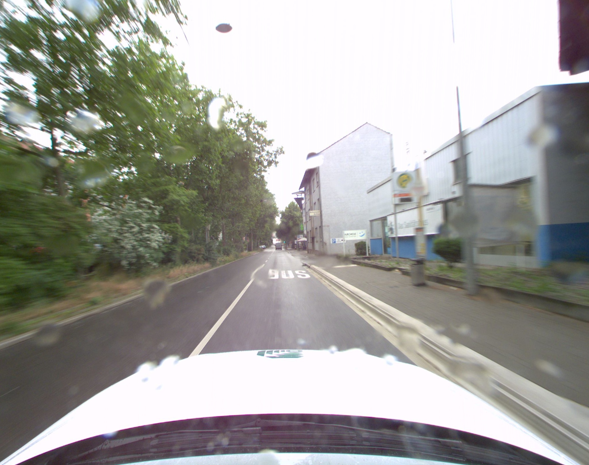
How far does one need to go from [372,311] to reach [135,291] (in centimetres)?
748

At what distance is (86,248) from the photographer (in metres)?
7.16

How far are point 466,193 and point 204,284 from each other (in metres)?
9.38

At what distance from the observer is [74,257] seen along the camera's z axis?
21.8ft

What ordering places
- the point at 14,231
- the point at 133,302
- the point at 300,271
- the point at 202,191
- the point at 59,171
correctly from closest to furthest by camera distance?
the point at 14,231 → the point at 133,302 → the point at 59,171 → the point at 300,271 → the point at 202,191

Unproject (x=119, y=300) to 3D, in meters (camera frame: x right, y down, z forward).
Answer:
(-5.09, 1.94, 7.63)

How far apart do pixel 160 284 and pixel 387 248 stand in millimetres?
16862

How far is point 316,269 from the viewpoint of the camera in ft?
51.0

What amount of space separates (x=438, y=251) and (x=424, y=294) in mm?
3017

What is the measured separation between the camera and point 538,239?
850 cm

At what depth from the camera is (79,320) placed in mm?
5803

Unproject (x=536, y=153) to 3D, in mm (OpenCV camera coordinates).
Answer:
(6814, -2203, 8506)

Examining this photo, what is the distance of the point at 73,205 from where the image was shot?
6.92 metres

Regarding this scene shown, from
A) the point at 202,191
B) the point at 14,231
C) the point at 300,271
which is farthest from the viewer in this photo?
the point at 202,191

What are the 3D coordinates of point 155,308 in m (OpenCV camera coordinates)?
(-3.59, 1.94, 6.83)

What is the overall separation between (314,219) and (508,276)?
28214 mm

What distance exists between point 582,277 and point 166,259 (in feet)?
50.7

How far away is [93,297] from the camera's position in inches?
276

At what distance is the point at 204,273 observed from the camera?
629 inches

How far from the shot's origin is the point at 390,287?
8007 millimetres

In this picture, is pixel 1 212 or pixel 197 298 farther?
pixel 197 298

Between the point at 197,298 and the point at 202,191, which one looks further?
the point at 202,191
